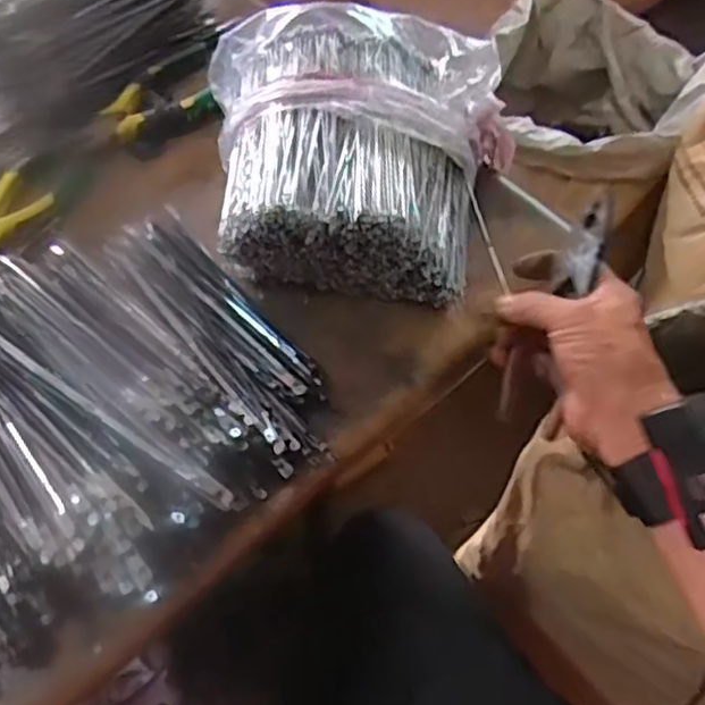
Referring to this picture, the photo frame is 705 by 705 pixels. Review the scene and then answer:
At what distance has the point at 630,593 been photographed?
0.62 meters

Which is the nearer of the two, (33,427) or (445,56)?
(33,427)

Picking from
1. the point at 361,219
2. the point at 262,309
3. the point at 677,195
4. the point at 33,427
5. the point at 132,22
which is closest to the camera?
the point at 33,427

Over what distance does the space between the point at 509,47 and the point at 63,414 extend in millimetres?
793

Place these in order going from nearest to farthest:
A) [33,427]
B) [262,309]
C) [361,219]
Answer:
[33,427], [361,219], [262,309]

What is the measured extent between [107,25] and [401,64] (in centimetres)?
28.5

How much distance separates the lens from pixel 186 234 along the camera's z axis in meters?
0.54

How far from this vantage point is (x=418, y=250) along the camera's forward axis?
1.594 ft

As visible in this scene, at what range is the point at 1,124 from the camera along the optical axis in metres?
0.60

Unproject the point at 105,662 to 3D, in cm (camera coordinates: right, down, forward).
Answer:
(-14.4, 18.0, 41.0)

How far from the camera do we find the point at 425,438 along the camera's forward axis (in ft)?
3.73

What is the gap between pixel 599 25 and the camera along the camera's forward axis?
41.44 inches

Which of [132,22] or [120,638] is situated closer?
[120,638]

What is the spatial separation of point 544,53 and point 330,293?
2.417 feet

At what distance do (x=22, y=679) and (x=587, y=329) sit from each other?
37.8 cm

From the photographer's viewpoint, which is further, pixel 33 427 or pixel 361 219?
pixel 361 219

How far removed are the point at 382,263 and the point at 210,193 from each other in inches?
6.11

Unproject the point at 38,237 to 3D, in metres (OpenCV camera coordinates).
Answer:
(-0.237, -0.086, 0.544)

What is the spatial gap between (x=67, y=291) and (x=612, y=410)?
35.7 centimetres

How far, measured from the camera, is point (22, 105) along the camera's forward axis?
59.9 centimetres

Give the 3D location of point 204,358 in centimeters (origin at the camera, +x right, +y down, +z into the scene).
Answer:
(-9.5, 0.4, 46.8)

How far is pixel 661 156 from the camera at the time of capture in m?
0.85

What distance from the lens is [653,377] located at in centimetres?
40.8
